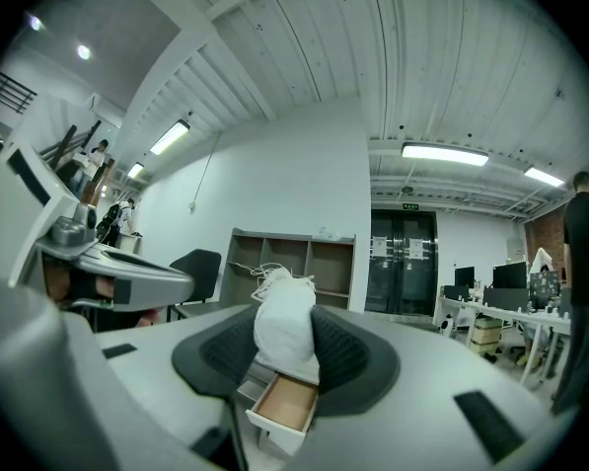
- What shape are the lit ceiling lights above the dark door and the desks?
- They are long, narrow rectangles.
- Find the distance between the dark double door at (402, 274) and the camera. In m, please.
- 2.84 m
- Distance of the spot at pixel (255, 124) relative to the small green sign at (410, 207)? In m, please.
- 3.08 m
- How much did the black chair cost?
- The photo can't show what the chair cost, so I can't tell.
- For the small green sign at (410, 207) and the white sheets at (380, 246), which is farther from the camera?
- the white sheets
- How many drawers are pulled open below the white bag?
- One drawer is pulled open.
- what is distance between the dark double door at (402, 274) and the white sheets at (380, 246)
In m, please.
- 0.79 m
